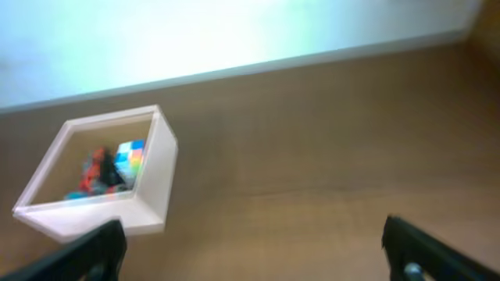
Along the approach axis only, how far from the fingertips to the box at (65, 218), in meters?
0.226
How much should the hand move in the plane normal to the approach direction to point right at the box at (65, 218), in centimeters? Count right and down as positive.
(-28.2, 20.0)
